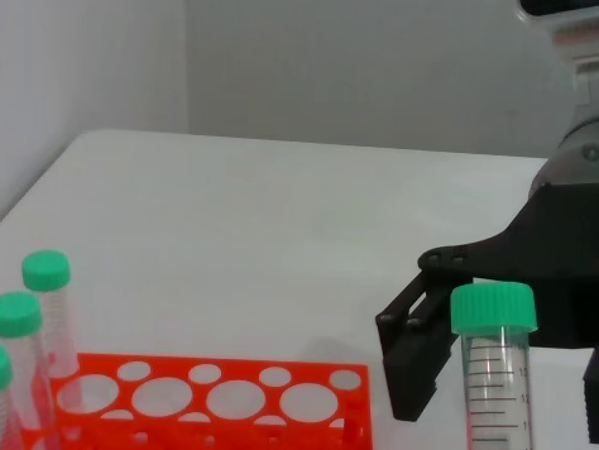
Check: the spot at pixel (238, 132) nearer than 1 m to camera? no
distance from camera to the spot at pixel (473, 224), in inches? approximately 25.9 in
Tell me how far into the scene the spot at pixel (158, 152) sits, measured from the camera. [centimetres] approximately 76.5 cm
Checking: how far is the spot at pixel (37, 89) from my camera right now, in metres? approximately 0.704 m
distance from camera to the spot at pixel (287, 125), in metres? approximately 1.201 m
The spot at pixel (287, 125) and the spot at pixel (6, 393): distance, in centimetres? approximately 92.7 cm
